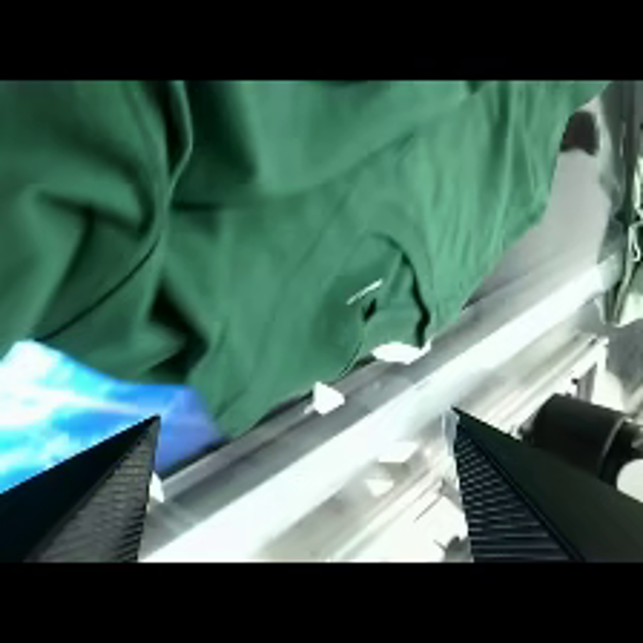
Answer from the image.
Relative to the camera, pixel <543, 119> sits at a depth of 57.9 cm.
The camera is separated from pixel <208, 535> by 37.9 cm.
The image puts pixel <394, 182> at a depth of 42.3 cm.
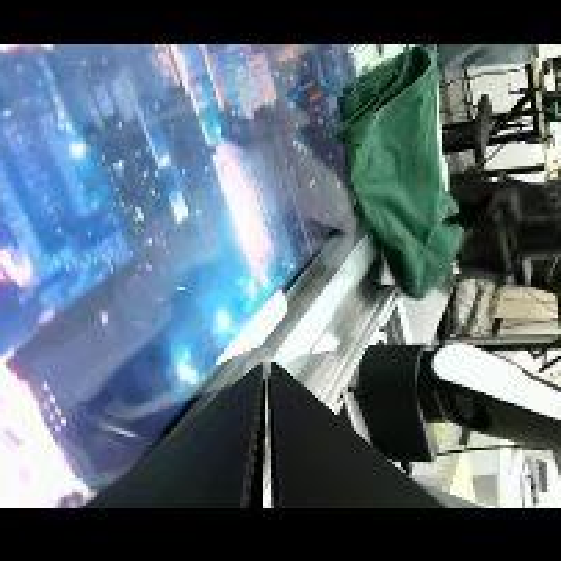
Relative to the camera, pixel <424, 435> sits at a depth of 76.7 cm.
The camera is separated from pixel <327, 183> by 81.5 cm.
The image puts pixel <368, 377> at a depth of 77.6 cm.
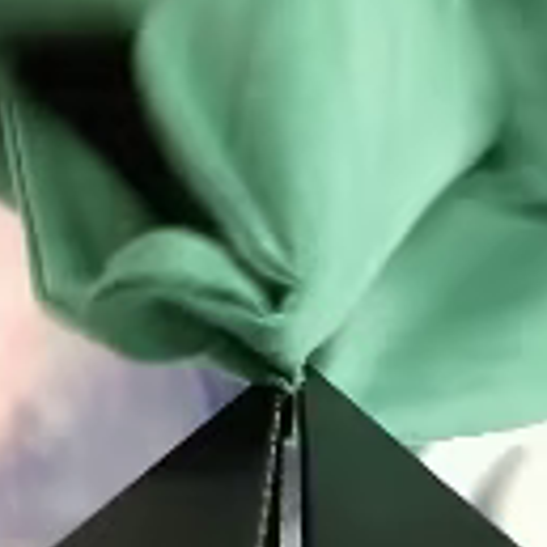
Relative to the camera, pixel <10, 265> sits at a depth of 47.0 cm.
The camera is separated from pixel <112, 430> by 50.4 cm.
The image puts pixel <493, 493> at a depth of 67.3 cm.
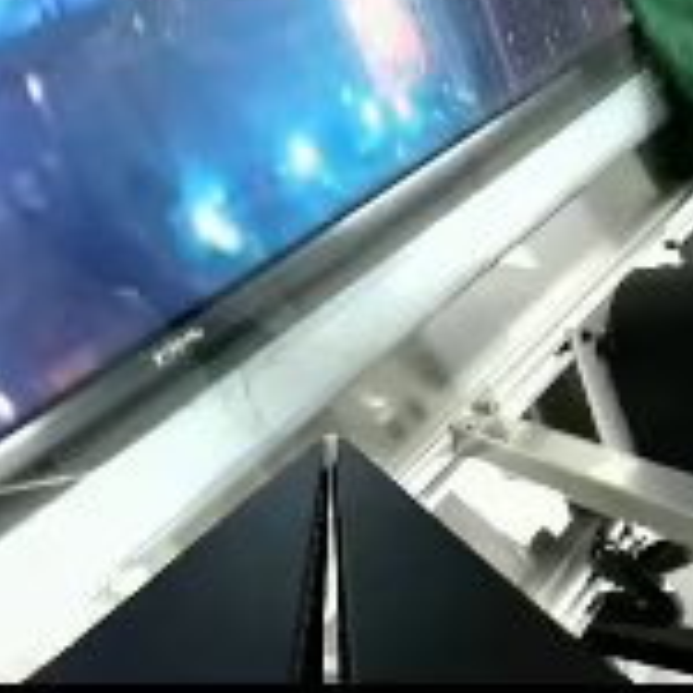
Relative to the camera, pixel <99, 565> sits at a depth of 41.6 cm.
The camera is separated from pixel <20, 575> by 39.1 cm.
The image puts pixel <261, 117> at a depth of 50.9 cm.
